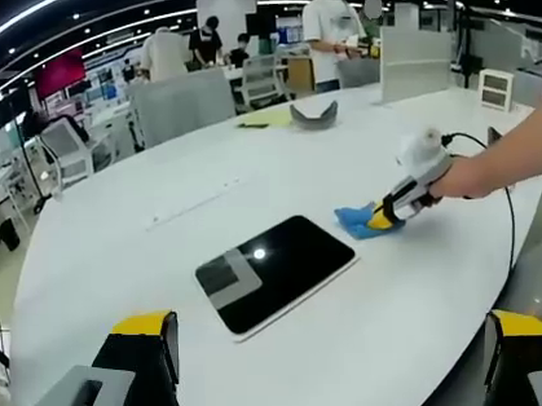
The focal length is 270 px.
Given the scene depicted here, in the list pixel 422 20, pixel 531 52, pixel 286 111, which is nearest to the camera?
pixel 286 111

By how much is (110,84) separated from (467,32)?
5899 millimetres

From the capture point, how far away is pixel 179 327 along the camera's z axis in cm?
36.1

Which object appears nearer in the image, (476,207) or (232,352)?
(232,352)

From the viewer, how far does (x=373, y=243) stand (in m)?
0.434

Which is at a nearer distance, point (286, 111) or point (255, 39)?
point (286, 111)

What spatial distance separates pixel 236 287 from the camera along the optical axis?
406 mm

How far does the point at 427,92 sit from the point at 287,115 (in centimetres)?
84.9

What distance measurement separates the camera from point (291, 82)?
4.568 meters

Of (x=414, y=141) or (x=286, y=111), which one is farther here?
(x=286, y=111)

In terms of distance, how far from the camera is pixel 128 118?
2528mm

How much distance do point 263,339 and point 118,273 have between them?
0.332 meters

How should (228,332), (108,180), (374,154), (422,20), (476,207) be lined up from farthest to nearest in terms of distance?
(422,20) → (108,180) → (374,154) → (476,207) → (228,332)

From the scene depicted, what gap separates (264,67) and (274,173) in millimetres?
2829

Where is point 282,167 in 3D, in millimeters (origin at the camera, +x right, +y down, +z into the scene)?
(30, -93, 720)

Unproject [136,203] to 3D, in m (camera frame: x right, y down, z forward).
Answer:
(-0.378, 0.004, 0.701)

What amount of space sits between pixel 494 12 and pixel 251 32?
15.778 ft

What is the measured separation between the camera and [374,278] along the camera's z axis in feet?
1.230

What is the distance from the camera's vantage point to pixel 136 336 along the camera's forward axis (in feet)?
0.283

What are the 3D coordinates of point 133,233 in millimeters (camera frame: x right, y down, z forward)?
(-323, 70, 581)

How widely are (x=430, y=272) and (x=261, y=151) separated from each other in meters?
0.604

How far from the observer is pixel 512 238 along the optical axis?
0.346 meters

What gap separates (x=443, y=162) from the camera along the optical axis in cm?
32.9
